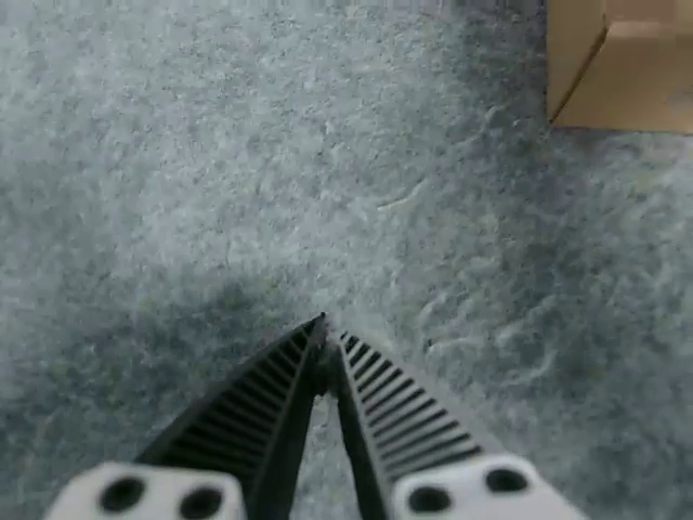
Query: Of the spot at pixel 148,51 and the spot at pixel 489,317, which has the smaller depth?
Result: The spot at pixel 489,317
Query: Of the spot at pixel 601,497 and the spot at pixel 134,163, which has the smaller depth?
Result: The spot at pixel 601,497
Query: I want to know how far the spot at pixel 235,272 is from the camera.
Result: Approx. 17.9cm
